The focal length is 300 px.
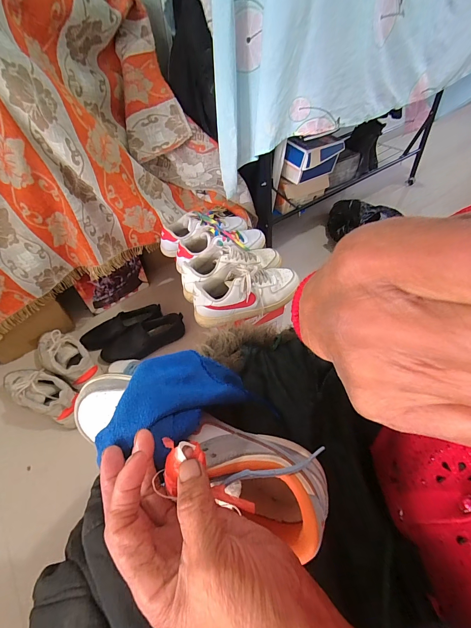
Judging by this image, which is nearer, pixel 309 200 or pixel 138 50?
pixel 138 50

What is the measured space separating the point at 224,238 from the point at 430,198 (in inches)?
38.88

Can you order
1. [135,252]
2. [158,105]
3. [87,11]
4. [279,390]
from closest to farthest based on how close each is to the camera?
[279,390], [87,11], [158,105], [135,252]

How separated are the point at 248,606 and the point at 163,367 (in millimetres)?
173

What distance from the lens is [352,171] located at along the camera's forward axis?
1018mm

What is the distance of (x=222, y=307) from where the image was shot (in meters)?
0.64

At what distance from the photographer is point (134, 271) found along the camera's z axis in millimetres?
937

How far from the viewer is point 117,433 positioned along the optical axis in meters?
0.22

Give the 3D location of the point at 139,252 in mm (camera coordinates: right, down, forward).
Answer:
(-278, -178, 856)

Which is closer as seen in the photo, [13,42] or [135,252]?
[13,42]

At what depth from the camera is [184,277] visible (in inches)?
26.61

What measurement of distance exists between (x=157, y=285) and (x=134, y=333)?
0.748ft

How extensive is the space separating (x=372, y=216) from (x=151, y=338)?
83.2 cm

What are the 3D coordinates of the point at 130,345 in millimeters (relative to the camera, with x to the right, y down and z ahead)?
(-298, 89, 841)

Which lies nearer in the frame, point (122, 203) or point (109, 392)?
point (109, 392)

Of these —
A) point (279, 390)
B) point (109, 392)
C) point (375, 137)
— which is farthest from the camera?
point (375, 137)

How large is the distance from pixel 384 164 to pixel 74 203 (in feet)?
3.47

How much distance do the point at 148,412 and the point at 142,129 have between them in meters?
0.74

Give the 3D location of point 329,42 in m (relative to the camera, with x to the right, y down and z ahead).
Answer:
(0.183, -0.529, 0.578)

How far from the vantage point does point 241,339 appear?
36.5 centimetres

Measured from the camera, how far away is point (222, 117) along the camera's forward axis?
0.67 metres

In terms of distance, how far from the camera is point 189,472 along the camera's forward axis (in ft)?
0.62

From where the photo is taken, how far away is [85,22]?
53.4 centimetres
